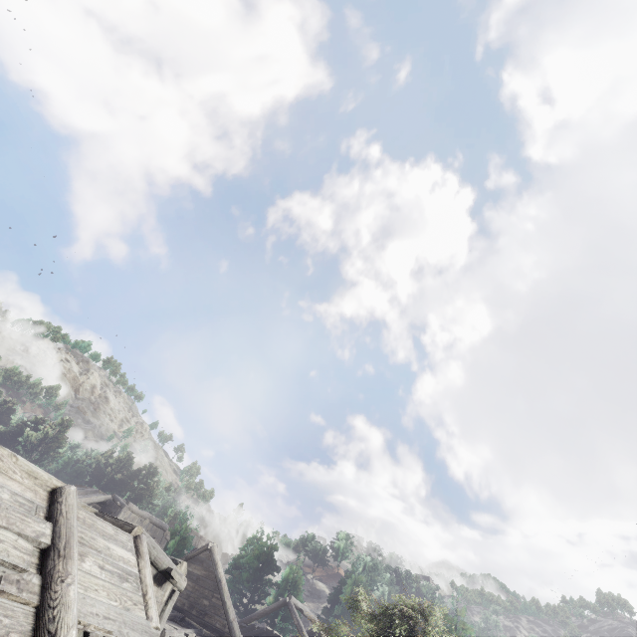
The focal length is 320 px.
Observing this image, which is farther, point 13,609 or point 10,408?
point 10,408

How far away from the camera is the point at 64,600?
501cm

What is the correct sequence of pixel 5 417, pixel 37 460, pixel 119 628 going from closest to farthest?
pixel 119 628, pixel 37 460, pixel 5 417

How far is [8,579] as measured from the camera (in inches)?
191

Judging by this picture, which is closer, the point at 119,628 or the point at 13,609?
the point at 13,609

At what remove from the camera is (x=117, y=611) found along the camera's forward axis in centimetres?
614

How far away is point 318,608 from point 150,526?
244ft

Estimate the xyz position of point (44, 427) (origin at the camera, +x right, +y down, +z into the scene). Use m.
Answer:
(-46.52, 18.49, 54.03)

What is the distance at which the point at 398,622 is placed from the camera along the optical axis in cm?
1126

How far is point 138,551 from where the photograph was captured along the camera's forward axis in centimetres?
804

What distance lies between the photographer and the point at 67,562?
18.4 feet

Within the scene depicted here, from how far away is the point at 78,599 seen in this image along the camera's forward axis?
529cm

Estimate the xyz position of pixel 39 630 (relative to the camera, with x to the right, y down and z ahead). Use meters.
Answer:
(-4.04, 4.51, 4.61)

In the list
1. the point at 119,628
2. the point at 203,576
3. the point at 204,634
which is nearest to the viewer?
the point at 119,628

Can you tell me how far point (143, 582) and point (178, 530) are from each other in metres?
29.4

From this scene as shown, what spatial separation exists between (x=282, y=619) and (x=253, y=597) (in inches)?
322

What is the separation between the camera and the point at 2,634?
427cm

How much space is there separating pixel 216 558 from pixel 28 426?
58.4 m

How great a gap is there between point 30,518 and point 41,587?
138 centimetres

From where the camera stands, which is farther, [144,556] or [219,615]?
[219,615]

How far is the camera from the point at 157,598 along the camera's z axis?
28.8 ft

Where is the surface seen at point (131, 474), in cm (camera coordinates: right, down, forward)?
(-4167, 3478, 7112)

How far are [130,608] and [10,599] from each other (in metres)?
2.63
